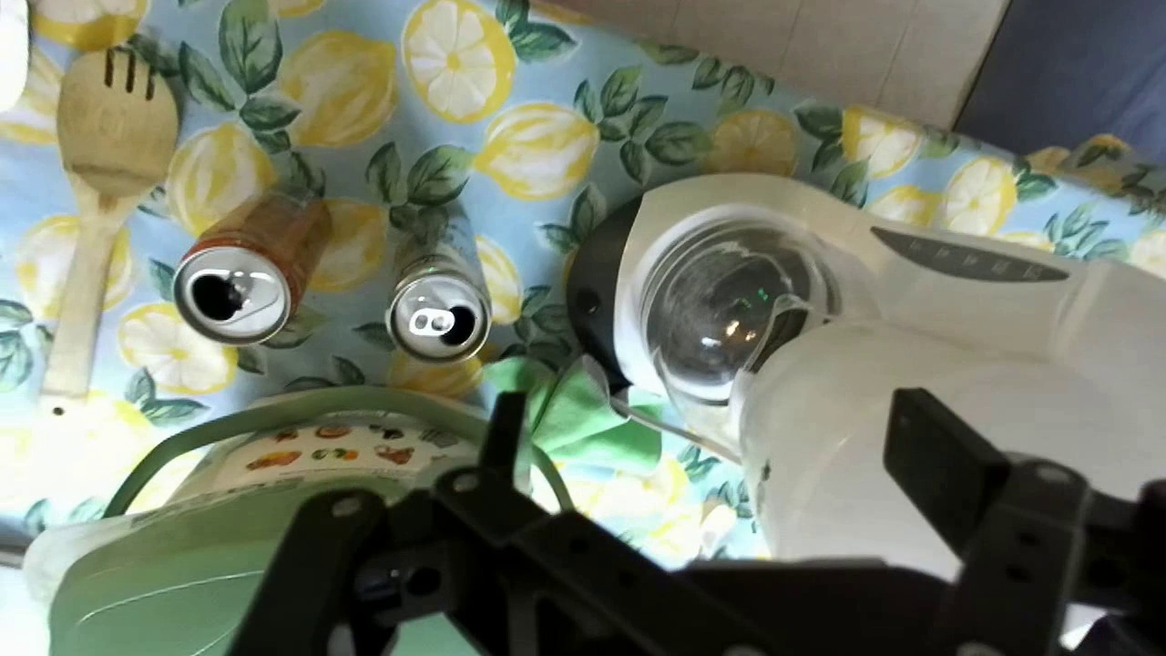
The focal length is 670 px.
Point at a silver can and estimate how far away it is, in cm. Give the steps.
Position in the image: (439, 308)
Endpoints: (398, 281), (488, 296)
Size in the image = sqrt((488 - 398)**2 + (296 - 281)**2) = 91 px
True size ~ 4.8 cm
Distance from the camera = focal length * true size / size in the image = 670 * 4.8 / 91 = 35.3 cm
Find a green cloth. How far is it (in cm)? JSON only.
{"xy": [580, 431], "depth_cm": 53.5}
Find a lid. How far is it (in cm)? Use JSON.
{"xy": [232, 294], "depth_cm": 33.5}
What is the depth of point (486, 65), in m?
0.454
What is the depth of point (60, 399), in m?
0.486
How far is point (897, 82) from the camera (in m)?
1.302
